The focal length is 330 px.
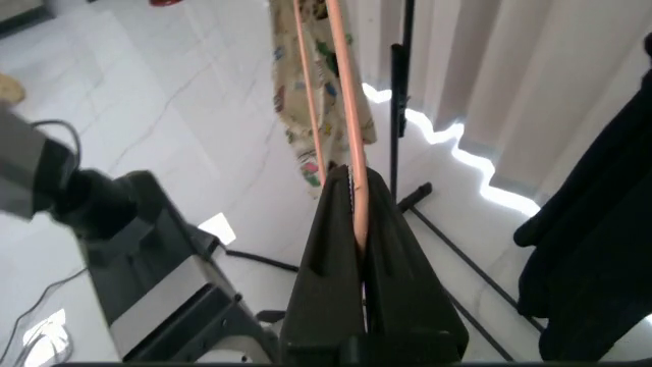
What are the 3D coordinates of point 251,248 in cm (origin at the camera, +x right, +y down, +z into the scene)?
(-29.5, 27.1, 134.4)

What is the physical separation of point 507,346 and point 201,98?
72.15 inches

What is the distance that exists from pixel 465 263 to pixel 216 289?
1.014 metres

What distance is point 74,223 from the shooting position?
0.447m

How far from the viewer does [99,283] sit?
1.507 ft

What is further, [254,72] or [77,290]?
[254,72]

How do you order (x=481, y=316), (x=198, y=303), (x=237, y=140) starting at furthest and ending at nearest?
(x=237, y=140)
(x=481, y=316)
(x=198, y=303)

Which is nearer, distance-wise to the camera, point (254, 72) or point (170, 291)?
point (170, 291)

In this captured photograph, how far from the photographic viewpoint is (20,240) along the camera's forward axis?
4.987 ft

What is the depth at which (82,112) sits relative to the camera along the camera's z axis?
6.669ft

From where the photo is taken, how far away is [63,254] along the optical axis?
55.95 inches

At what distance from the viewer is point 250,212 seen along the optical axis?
4.702 feet

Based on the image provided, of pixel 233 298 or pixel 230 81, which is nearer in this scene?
pixel 233 298

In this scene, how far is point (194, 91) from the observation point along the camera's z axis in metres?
1.925

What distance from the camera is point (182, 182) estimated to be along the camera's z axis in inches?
61.99

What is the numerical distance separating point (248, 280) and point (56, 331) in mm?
744

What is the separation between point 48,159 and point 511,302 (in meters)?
1.260

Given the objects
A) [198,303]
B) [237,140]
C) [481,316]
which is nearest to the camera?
[198,303]

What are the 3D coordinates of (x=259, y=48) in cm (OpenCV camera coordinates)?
(-39.5, -81.7, 202.2)

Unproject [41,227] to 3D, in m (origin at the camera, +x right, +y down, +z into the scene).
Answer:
(-1.335, 0.220, 1.538)

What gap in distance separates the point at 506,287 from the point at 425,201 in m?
0.426

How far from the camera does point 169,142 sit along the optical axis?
1.742 metres

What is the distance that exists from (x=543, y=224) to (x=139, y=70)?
2355 mm
